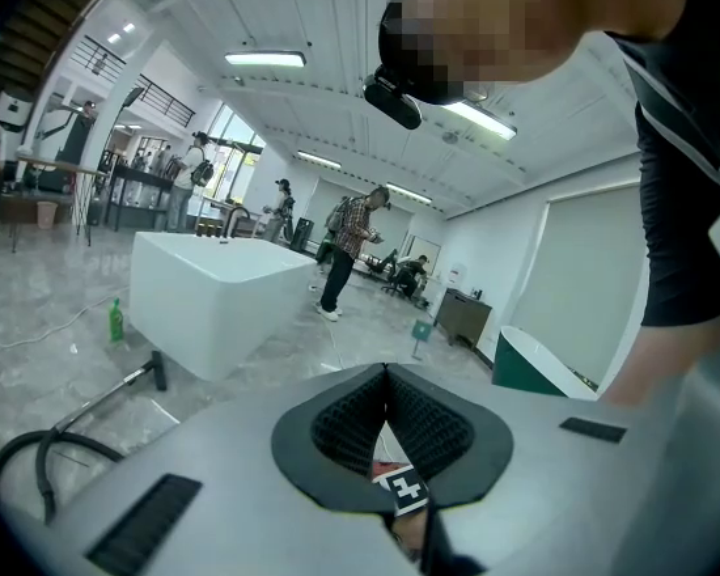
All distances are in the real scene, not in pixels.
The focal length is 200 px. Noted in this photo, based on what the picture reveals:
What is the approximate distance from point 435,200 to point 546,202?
275.2cm

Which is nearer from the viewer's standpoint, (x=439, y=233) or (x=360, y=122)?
(x=360, y=122)

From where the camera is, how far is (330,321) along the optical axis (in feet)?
7.241

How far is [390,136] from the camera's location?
2860mm

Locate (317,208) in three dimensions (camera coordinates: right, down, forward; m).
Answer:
(-1.138, -2.040, 4.905)

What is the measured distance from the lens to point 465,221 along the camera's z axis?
4.240 meters

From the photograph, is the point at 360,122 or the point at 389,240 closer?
the point at 360,122

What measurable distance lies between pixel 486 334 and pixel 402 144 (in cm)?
350.1

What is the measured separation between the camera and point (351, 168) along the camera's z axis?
4.278 metres

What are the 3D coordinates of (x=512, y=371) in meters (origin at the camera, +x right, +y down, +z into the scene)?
(1.167, 0.683, 1.239)

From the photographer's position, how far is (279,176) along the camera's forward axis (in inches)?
187.57

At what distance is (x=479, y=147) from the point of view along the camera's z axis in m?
2.095

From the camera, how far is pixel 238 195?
5.072 meters

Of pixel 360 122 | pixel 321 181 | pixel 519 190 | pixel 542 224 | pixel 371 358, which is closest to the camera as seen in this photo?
pixel 371 358

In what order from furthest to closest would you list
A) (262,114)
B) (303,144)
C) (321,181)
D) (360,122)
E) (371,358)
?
(321,181)
(303,144)
(262,114)
(360,122)
(371,358)

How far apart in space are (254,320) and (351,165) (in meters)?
4.344

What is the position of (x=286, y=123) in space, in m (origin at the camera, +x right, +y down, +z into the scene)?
(-1.728, -3.528, 3.442)

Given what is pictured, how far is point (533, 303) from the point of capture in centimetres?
200.1

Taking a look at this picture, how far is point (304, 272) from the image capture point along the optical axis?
1.834m

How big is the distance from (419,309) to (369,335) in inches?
95.52

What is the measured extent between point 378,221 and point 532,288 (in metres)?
3.794

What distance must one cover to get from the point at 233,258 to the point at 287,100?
3402 millimetres

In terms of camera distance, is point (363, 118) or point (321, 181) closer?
point (363, 118)
